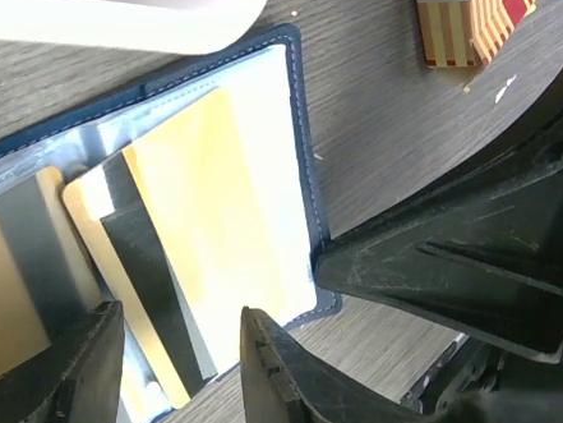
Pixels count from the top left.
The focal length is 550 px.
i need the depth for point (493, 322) 7.6 inches
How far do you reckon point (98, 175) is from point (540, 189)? 5.1 inches
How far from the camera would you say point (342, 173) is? 8.9 inches
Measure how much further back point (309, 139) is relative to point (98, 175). 2.5 inches
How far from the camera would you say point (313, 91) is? 7.8 inches
